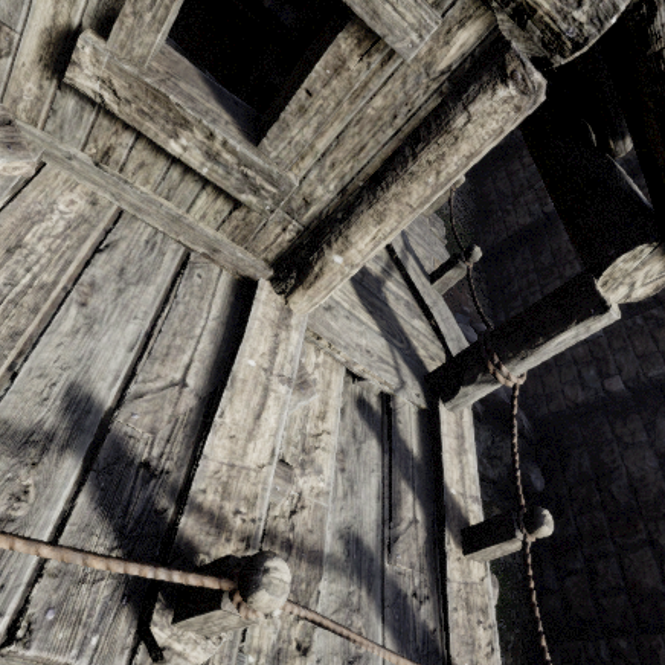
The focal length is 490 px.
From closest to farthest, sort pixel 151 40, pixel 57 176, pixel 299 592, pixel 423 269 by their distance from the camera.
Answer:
pixel 151 40 → pixel 57 176 → pixel 299 592 → pixel 423 269

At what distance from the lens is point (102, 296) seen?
272 cm

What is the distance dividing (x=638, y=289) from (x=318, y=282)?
2391 mm

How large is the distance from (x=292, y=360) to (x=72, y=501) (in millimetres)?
1624

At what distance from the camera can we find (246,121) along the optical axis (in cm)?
282

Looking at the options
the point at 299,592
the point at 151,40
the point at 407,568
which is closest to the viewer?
the point at 151,40

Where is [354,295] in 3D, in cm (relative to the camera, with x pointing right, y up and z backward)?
(19, 38, -469)

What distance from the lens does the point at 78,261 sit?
2.68 m

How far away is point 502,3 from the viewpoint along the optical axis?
7.04ft

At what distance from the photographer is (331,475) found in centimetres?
366

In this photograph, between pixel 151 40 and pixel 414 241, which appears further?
pixel 414 241

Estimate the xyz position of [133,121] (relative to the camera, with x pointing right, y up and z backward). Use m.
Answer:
(-1.11, 1.18, -2.53)

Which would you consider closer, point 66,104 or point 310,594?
point 66,104

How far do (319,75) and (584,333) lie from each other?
110 inches

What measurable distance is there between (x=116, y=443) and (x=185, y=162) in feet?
5.25

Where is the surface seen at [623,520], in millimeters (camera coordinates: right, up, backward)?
(4262, -2729, -8031)

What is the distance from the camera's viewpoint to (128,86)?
2.37 m

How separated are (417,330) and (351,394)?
55.5 inches

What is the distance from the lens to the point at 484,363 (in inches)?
170

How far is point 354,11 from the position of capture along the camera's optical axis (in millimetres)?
2106

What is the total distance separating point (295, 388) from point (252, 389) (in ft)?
1.41

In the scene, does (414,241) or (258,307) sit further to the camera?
(414,241)

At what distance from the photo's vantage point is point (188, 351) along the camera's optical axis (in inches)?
117
